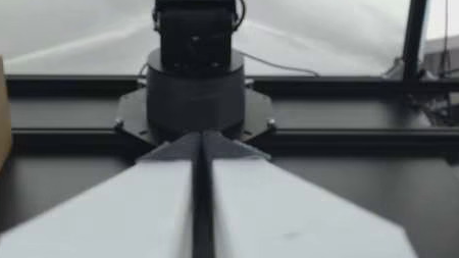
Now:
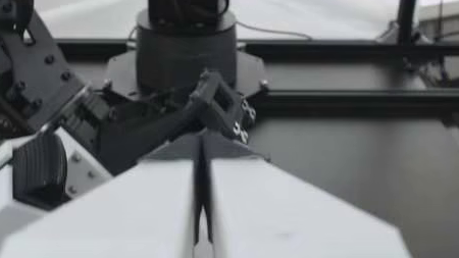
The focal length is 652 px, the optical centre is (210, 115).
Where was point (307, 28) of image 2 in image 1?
[314, 63]
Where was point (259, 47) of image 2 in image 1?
[267, 84]
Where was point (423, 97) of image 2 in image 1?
[428, 136]
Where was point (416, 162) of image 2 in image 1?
[421, 203]
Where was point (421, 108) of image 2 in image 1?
[426, 147]
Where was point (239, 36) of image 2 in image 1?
[247, 72]
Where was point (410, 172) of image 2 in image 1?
[415, 214]
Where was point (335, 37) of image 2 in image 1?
[341, 72]
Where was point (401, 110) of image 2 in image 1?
[406, 149]
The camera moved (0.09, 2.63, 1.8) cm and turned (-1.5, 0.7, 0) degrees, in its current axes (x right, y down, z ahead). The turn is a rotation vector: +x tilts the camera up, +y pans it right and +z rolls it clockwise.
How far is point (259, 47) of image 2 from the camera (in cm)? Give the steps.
Match in image 1: (267, 84)
Lens distortion: small
With the camera's turn undone = (267, 84) rotated by (1.5, -0.7, 0) degrees = (259, 67)
Parallax in y = 67 − 47 = 20 px
Pixels from centre = 67 − 115 = -48 px
Depth = (focal length × move down − pixels from centre × move ahead) / parallax = (652 × 2.63 − (-48) × 1.8) / 20 = (1714.76 − (-86.4)) / 20 = 1801.16 / 20 = 90.1 cm
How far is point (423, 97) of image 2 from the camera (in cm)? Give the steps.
Match in image 1: (428, 136)
Lens distortion: small
With the camera's turn undone = (428, 136) rotated by (1.5, -0.7, 0) degrees = (419, 119)
Parallax in y = 119 − 97 = 22 px
Pixels from centre = 119 − 115 = 4 px
Depth = (focal length × move down − pixels from centre × move ahead) / parallax = (652 × 2.63 − 4 × 1.8) / 22 = (1714.76 − 7.2) / 22 = 1707.56 / 22 = 77.6 cm
